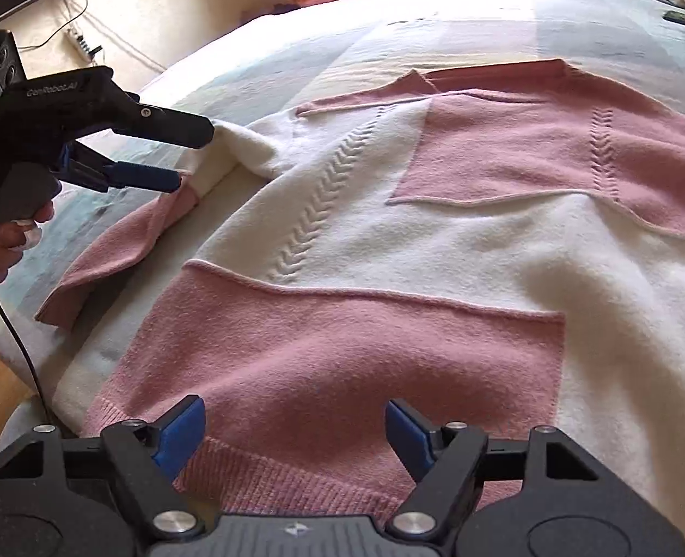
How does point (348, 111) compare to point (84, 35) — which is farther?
point (84, 35)

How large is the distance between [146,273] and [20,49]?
1709 mm

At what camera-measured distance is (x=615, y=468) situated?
0.143 m

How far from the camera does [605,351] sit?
0.588ft

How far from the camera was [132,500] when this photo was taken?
0.056 meters

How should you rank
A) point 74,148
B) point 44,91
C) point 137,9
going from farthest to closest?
1. point 137,9
2. point 74,148
3. point 44,91

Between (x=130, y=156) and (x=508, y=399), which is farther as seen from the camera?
(x=130, y=156)

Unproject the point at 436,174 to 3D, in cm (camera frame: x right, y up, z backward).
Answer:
(7.9, 8.6, -32.5)

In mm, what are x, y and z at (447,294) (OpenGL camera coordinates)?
(64, -9, -240)

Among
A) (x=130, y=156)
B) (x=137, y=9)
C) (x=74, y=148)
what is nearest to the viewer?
(x=74, y=148)

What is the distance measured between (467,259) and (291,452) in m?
0.160

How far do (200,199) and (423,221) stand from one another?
247 millimetres

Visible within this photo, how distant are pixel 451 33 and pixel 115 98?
2.125 feet

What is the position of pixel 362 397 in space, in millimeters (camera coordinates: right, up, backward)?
(11, -62, -207)

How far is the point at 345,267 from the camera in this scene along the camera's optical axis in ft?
0.930

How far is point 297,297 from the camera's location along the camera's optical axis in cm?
27.5

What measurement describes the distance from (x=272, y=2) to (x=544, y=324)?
2.894m

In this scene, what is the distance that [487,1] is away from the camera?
789mm

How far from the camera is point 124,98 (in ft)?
0.549

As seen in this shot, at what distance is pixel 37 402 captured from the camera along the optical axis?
1.013 ft

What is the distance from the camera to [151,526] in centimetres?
4.9
